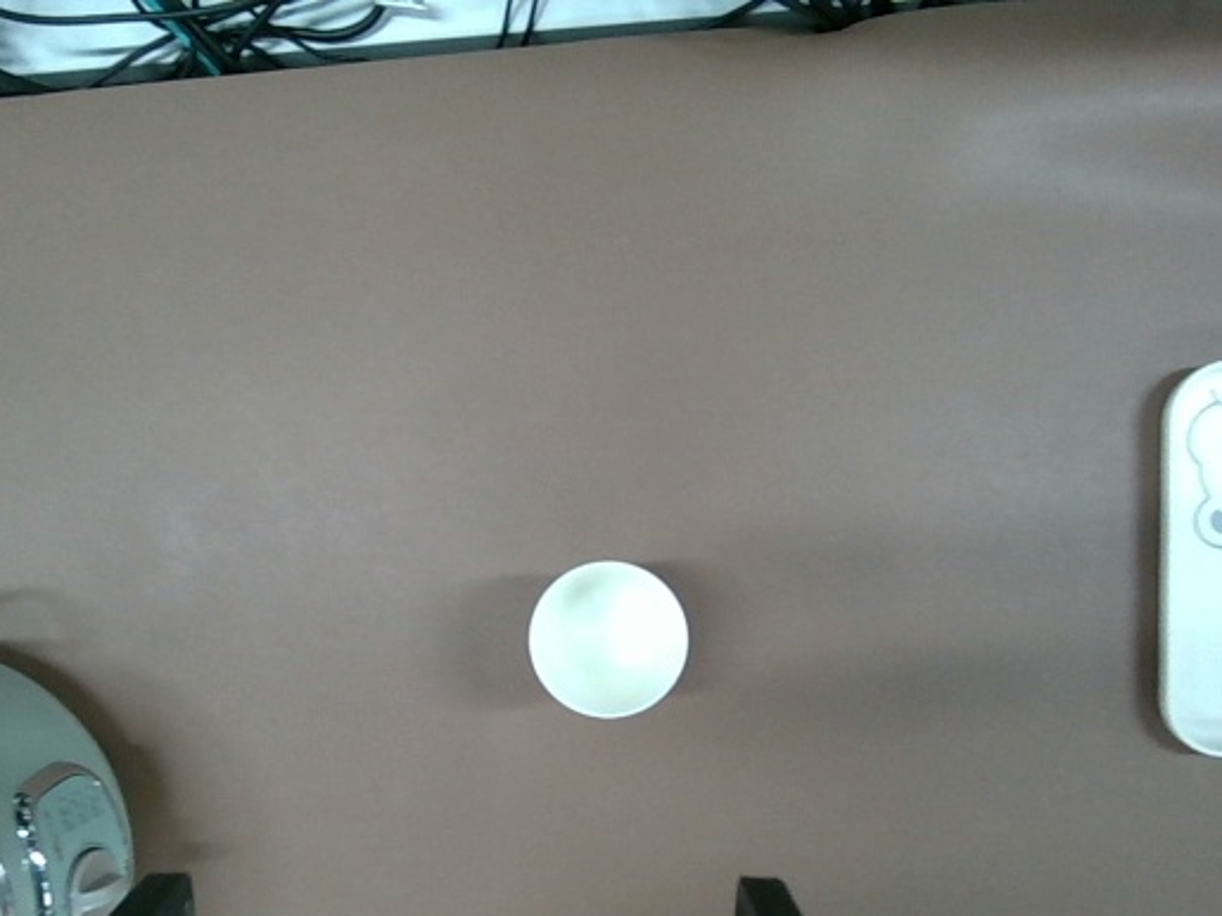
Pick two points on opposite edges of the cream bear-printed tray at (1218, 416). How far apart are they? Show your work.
Real size ≈ 22.0 cm
Edge pixels: (1217, 364), (1217, 753)
Apparent size = 753 − 364 = 389 px
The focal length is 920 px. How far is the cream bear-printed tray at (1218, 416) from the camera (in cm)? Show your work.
Distance = focal length × real size / apparent size = 920 × 22.0 / 389 = 52.0 cm
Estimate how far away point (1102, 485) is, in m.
0.52
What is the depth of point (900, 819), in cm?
53.4
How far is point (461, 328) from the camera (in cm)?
53.3
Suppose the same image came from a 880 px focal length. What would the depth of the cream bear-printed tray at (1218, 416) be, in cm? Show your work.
Distance = focal length × real size / apparent size = 880 × 22.0 / 389 = 49.8 cm
